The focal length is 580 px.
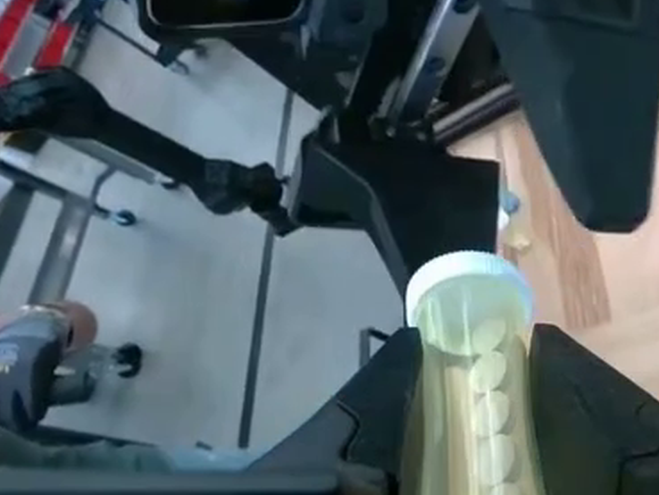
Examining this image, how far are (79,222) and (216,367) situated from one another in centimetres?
151.7

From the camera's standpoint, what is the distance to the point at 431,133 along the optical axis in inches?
7.13

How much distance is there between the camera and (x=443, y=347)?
10.0 cm

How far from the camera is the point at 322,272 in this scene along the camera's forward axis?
86.23 inches

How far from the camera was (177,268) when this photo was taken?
10.052ft

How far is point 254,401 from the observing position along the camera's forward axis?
2.164 meters

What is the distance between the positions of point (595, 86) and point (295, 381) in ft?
6.606

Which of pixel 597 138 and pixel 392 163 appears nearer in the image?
pixel 597 138

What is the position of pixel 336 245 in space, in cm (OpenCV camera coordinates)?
(3.4, -0.7, 220.3)

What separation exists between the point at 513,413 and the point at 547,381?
0.52 inches

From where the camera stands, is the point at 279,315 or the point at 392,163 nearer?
the point at 392,163

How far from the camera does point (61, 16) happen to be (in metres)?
4.341

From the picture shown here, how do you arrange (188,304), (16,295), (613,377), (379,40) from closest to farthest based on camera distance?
(613,377), (379,40), (188,304), (16,295)

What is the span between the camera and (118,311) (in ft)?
11.037

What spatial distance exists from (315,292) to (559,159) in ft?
6.860

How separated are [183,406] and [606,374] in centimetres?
258.3

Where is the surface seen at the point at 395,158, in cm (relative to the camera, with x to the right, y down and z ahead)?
(2.0, -2.7, 17.3)

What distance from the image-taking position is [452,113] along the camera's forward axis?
767 mm

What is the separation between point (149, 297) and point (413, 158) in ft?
10.369

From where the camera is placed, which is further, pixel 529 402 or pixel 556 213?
pixel 556 213

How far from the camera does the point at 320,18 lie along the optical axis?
16.5cm

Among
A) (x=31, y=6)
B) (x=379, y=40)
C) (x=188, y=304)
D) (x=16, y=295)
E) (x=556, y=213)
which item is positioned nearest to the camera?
(x=379, y=40)

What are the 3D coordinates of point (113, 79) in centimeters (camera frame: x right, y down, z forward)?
(-171.3, -135.0, 494.9)
